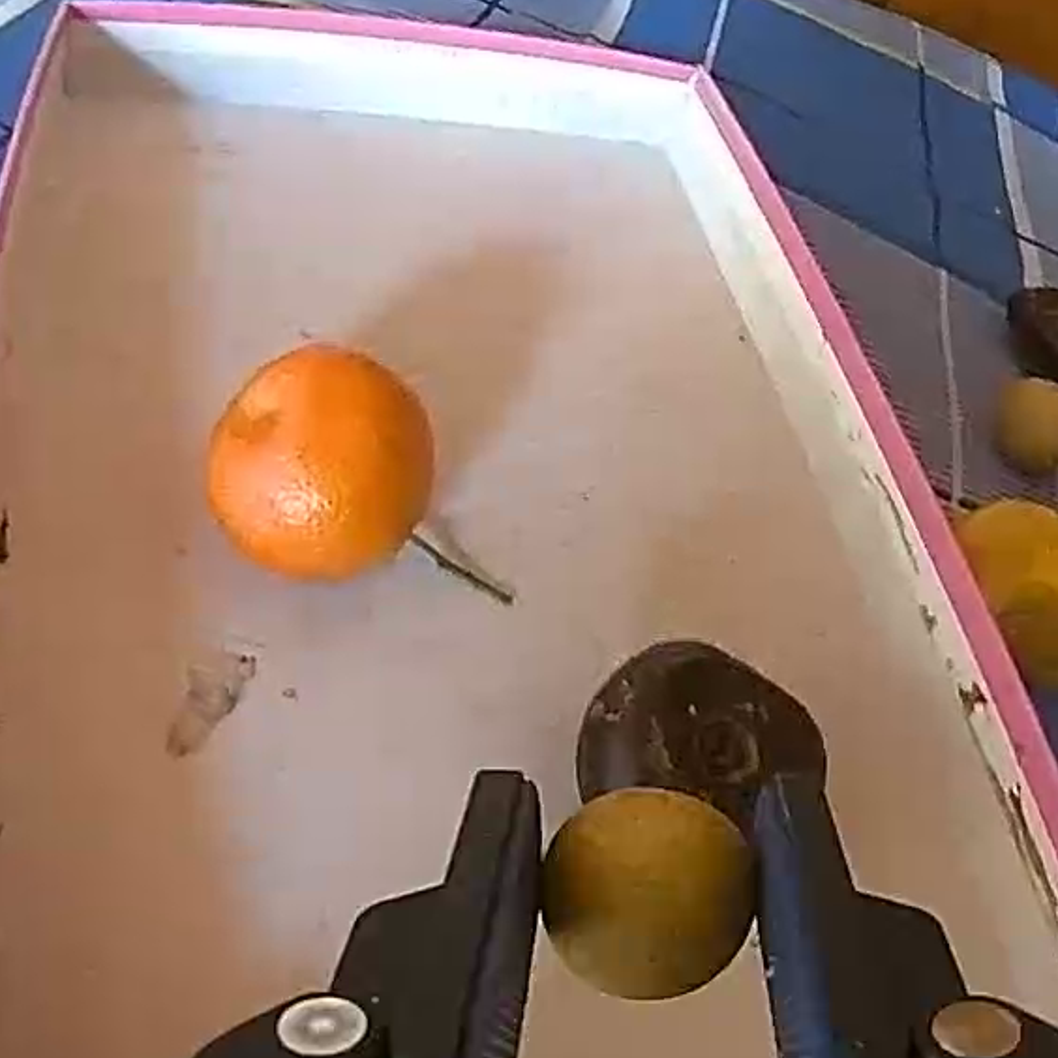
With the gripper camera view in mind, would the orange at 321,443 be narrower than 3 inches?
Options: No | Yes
Yes
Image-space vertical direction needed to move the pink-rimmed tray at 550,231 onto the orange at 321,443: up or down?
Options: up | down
down
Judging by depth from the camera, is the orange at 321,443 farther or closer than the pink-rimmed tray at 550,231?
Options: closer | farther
closer
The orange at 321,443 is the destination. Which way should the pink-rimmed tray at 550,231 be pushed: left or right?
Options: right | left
left
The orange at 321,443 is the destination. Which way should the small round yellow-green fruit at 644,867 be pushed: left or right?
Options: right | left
left
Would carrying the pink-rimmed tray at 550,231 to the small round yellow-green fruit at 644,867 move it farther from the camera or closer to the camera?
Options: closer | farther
closer
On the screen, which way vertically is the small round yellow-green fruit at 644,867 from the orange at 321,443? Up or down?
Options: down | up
down
